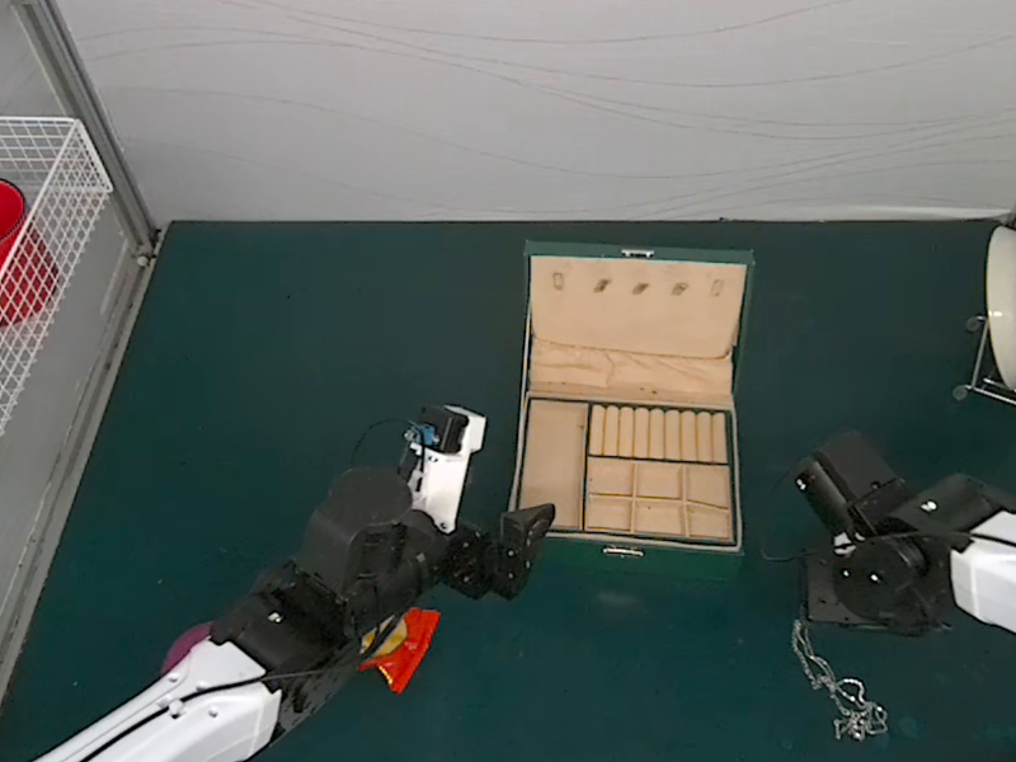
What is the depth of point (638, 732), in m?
0.829
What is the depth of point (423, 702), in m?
0.862
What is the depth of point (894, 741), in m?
0.829
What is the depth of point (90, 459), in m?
1.023
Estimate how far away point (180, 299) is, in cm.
116.7
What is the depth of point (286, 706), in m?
0.586
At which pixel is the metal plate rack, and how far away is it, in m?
(984, 382), 1.040 m
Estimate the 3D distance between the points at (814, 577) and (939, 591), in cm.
17.7
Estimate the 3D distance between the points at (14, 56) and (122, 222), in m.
0.273
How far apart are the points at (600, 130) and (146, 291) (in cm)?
60.6
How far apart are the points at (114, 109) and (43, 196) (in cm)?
45.2
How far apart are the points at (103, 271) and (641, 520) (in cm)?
77.9
